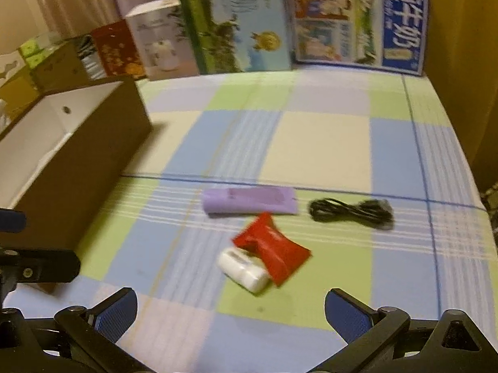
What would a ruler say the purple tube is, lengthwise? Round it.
About 11cm

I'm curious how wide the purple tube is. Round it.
About 3cm

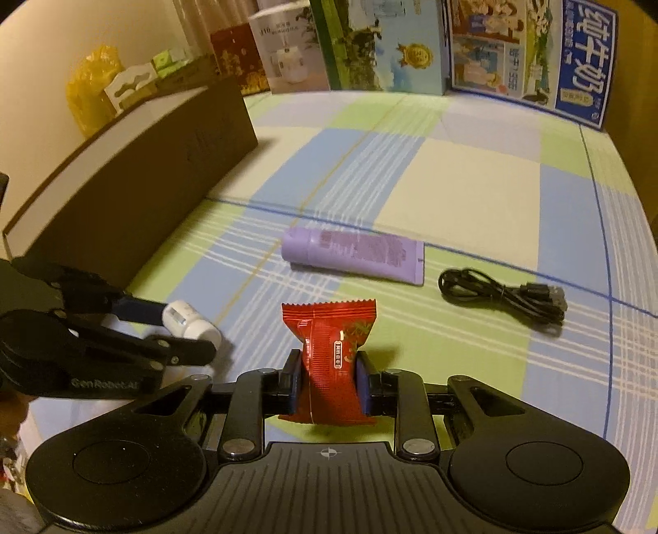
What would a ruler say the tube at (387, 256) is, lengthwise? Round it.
About 11cm

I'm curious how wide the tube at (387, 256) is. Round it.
About 3cm

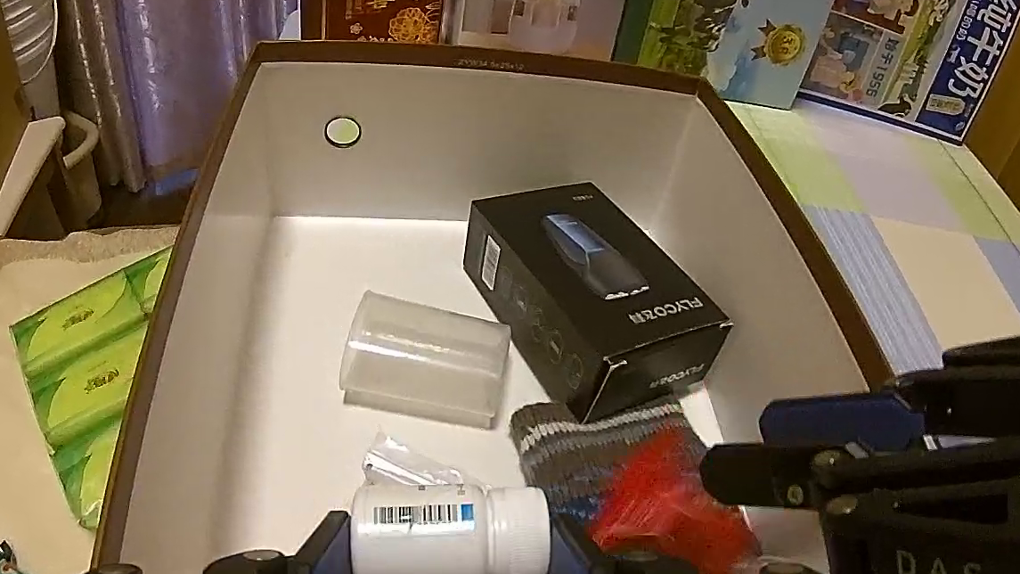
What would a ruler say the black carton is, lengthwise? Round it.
About 14cm

